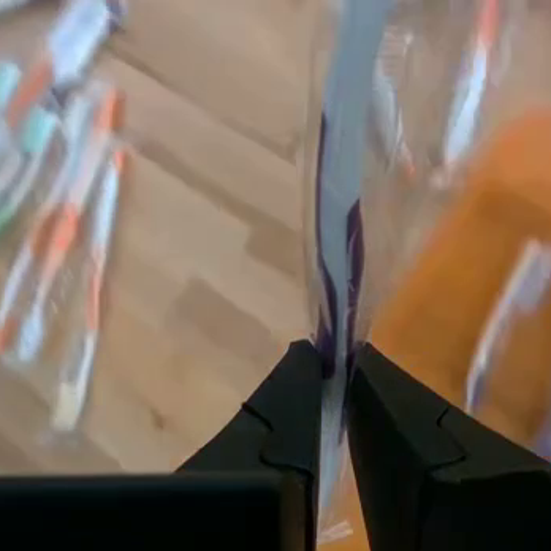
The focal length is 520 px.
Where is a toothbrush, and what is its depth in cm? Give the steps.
Position in the image: (72, 390)
Edge pixels: (64, 431), (122, 148)
Span in pixels = sqrt((122 - 64)**2 + (431 - 148)**2) = 289 px
True span ~ 18.9 cm
Distance = focal length * true span / span in pixels = 520 * 18.9 / 289 = 34.0 cm
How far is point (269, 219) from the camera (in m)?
0.296
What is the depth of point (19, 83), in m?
0.349
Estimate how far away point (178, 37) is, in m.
0.312
